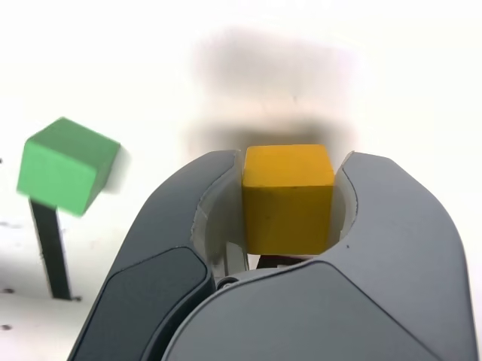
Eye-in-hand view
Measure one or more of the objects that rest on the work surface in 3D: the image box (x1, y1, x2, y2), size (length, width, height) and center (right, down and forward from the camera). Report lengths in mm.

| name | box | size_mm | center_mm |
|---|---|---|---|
| green cube | [17, 118, 120, 216] | [43, 40, 40] | [-107, -10, 187] |

